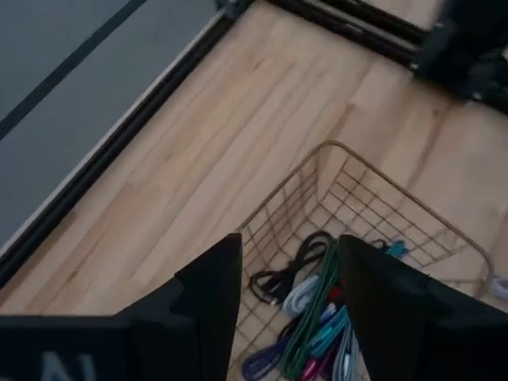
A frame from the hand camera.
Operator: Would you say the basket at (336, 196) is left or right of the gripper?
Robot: My answer: right.
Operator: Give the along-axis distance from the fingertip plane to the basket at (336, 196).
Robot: It's 368 millimeters.
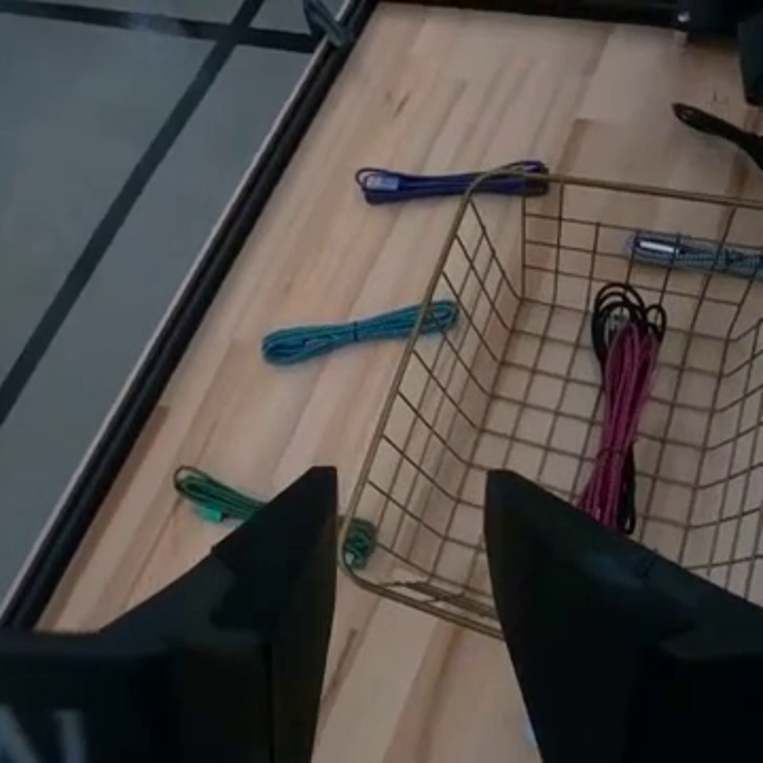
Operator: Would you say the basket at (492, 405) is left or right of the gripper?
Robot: My answer: right.
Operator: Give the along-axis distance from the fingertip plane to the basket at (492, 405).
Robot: It's 391 millimeters.
